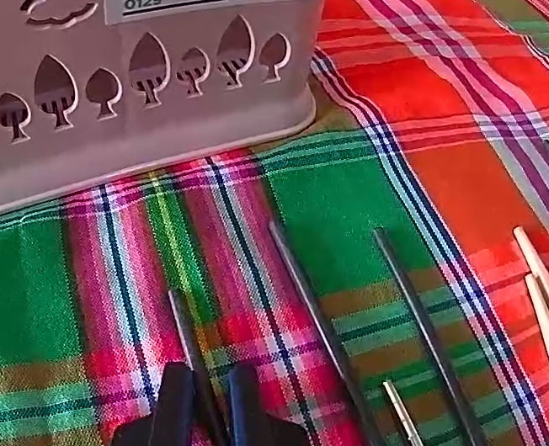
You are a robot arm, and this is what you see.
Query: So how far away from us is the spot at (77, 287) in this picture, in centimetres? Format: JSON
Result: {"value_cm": 14}
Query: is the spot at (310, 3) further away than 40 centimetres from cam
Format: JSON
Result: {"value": false}
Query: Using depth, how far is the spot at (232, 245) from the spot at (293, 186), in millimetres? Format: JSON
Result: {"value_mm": 31}
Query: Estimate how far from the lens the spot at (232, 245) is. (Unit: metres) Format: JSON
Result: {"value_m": 0.15}
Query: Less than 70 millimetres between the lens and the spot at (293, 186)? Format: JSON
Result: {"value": false}
